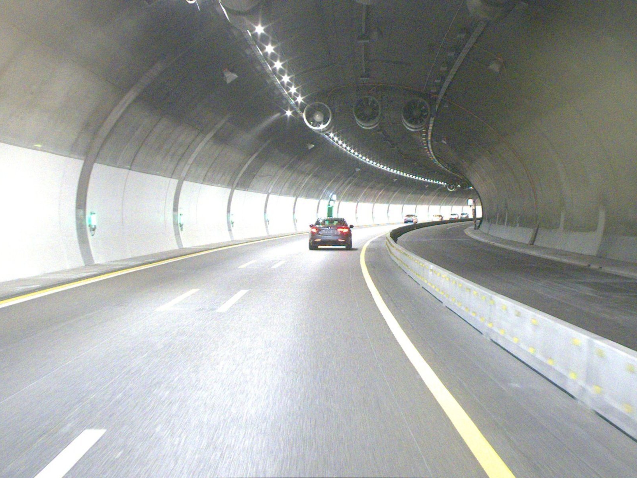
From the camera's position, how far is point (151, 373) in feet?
42.1

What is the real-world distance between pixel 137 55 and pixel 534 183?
140 feet

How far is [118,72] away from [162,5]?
119 inches

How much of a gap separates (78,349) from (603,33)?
2446 cm

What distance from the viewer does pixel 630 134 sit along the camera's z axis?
141ft

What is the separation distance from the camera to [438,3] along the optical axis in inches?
1686

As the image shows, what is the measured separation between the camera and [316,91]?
224 ft

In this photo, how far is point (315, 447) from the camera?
890cm

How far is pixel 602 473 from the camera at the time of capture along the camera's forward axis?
26.2 ft

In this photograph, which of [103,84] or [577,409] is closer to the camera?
[577,409]

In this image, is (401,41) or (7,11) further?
(401,41)

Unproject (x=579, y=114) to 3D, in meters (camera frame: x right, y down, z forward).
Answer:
(9.32, -4.42, 48.68)

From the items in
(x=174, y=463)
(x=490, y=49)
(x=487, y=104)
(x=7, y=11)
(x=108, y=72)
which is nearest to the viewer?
(x=174, y=463)

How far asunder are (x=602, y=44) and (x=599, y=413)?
28.0m

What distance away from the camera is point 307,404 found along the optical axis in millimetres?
10728

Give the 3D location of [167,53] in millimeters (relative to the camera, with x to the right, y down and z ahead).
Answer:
(-4143, -5071, 37432)

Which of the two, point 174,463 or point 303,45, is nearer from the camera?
point 174,463

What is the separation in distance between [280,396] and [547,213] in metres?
59.5

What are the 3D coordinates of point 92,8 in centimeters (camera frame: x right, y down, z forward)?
(-463, -470, 2794)

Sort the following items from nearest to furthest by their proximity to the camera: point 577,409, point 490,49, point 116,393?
1. point 577,409
2. point 116,393
3. point 490,49

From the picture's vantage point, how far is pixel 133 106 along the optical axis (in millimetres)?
39739

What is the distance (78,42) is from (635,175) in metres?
22.2

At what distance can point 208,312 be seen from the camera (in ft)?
67.2
